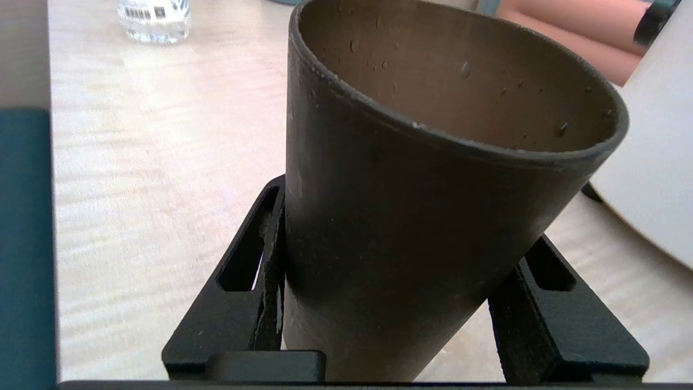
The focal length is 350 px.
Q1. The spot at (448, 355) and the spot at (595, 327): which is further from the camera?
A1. spot at (448, 355)

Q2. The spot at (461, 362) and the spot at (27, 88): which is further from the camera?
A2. spot at (27, 88)

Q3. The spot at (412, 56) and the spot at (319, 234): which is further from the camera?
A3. spot at (412, 56)

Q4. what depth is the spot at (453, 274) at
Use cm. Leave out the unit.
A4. 7.0

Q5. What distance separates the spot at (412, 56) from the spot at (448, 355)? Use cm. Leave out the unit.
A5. 12.8

